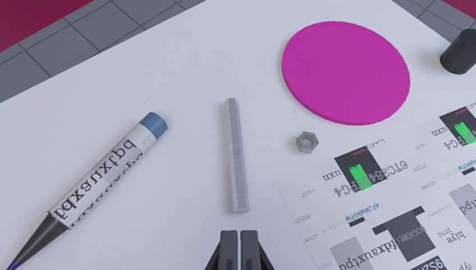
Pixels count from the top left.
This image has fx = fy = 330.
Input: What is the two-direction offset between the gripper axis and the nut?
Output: 0.048 metres right / 0.002 metres up
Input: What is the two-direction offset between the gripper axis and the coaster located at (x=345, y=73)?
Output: 0.082 metres right / 0.038 metres up
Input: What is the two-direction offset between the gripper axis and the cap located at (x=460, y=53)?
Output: 0.168 metres right / 0.053 metres up
